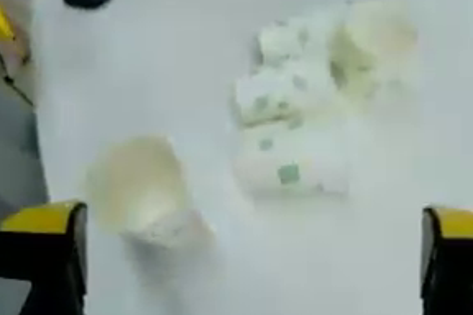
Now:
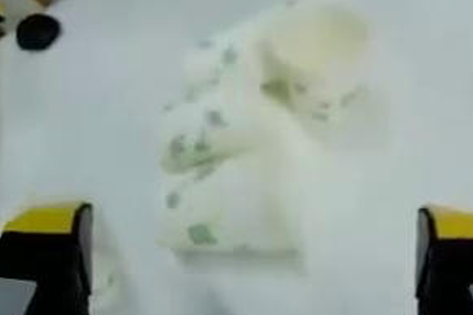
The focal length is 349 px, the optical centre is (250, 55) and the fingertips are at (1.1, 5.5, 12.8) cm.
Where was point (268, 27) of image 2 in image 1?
[338, 17]
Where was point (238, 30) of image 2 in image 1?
[308, 16]
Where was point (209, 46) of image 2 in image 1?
[284, 25]
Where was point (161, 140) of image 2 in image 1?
[244, 97]
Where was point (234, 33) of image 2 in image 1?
[305, 18]
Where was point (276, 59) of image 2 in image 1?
[350, 43]
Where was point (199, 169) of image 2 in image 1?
[284, 123]
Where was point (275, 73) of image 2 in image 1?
[341, 55]
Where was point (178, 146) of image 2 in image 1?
[263, 103]
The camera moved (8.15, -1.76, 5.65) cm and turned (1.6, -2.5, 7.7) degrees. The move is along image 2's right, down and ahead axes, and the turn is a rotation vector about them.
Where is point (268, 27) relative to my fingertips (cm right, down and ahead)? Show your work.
Same point in image 1: (338, 17)
Lens distortion: small
Without the rotation = (338, 17) rotated by (-1.6, 2.5, -7.7) degrees = (349, 14)
Shift in x = 349 − 268 = 81 px
Pixels from centre = 349 − 250 = 99 px
Depth = (focal length × move right − pixels from centre × move ahead) ÷ shift = (349 × 8.15 − 99 × 5.65) ÷ 81 = (2844.35 − 559.35) ÷ 81 = 2285 ÷ 81 = 28.2 cm
Right of the camera = (x − centre x) × depth ÷ focal length = (268 − 250) × 28.2 ÷ 349 = 1.5 cm
Down from the camera = (y − centre y) × depth ÷ focal length = (27 − 55) × 28.2 ÷ 349 = -2.3 cm
From the fingertips = (right, down, depth) − fingertips = (1.5, -2.3, 28.2) − (1.1, 5.5, 12.8) = (0.4, -7.8, 15.4) cm
Between the fingers? no
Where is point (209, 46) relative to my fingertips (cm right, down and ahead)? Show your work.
Same point in image 1: (284, 25)
Lens distortion: small
Without the rotation = (284, 25) rotated by (-1.6, 2.5, -7.7) degrees = (296, 29)
Shift in x = 296 − 209 = 87 px
Pixels from centre = 296 − 250 = 46 px
Depth = (focal length × move right − pixels from centre × move ahead) ÷ shift = (349 × 8.15 − 46 × 5.65) ÷ 87 = (2844.35 − 259.9) ÷ 87 = 2584.45 ÷ 87 = 29.7 cm
Right of the camera = (x − centre x) × depth ÷ focal length = (209 − 250) × 29.7 ÷ 349 = -3.5 cm
Down from the camera = (y − centre y) × depth ÷ focal length = (46 − 55) × 29.7 ÷ 349 = -0.8 cm
From the fingertips = (right, down, depth) − fingertips = (-3.5, -0.8, 29.7) − (1.1, 5.5, 12.8) = (-4.6, -6.3, 16.9) cm
Between the fingers? no
